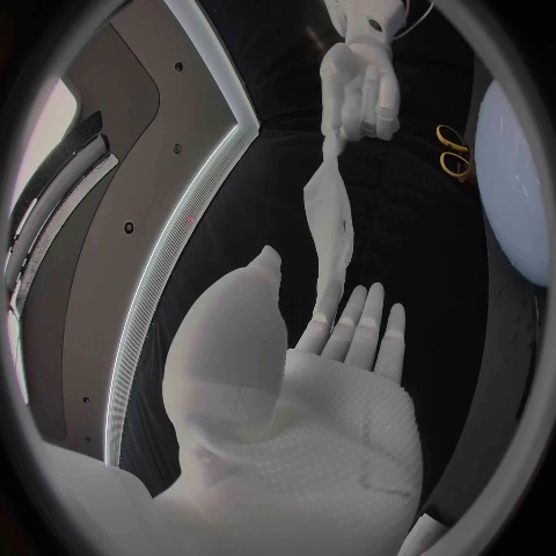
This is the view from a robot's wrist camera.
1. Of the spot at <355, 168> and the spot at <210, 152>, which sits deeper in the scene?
spot at <210, 152>
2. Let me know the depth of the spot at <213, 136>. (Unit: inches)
45.5
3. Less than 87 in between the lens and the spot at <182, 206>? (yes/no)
Yes
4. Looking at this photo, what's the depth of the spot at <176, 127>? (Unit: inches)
33.8
